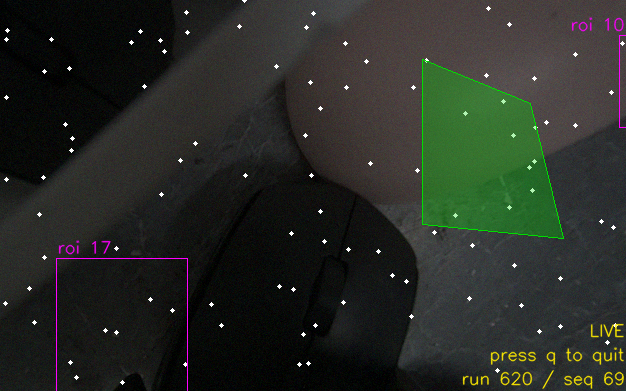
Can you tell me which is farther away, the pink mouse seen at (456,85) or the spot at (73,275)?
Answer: the spot at (73,275)
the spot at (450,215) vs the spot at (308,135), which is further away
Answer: the spot at (450,215)
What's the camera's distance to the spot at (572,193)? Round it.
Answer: around 11cm
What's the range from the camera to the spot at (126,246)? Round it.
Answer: around 9cm
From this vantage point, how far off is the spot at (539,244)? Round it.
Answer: around 11cm
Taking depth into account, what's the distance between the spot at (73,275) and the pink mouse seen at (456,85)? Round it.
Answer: around 11cm
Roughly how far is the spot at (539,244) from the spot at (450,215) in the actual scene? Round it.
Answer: around 3cm
